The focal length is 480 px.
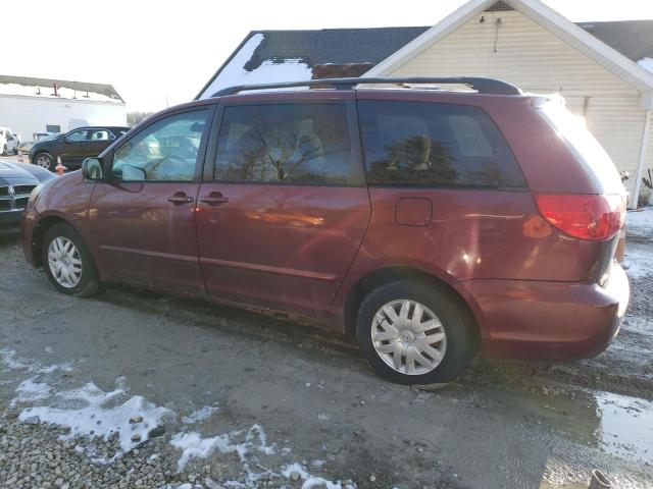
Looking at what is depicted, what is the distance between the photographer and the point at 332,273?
308 cm

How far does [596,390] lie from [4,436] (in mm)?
3415

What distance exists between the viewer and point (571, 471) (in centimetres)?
231

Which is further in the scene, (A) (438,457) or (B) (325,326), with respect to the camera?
(B) (325,326)

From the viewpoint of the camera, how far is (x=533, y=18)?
1162cm

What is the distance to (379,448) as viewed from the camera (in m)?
2.43

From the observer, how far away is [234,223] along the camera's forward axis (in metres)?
3.34

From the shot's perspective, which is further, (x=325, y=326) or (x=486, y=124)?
(x=325, y=326)

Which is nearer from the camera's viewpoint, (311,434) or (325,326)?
(311,434)

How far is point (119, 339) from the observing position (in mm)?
3588

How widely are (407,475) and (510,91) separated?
7.10ft

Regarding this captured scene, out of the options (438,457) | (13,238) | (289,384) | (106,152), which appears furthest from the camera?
(13,238)

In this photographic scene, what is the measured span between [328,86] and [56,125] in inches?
1960

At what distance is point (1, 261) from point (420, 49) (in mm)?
10561

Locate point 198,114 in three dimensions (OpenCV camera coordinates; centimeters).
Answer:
(-96, -98, 361)

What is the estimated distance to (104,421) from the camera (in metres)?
2.57

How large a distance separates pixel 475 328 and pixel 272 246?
1.39 meters

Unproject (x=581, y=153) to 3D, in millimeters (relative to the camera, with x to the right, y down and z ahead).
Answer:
(1383, -496, 2609)

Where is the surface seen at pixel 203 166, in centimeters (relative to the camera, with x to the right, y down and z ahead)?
(-90, -57, 351)

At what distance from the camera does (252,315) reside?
4109mm

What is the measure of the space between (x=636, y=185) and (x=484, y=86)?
11048 millimetres

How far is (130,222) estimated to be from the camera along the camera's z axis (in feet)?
12.7

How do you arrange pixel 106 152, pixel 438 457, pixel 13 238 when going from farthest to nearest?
pixel 13 238
pixel 106 152
pixel 438 457
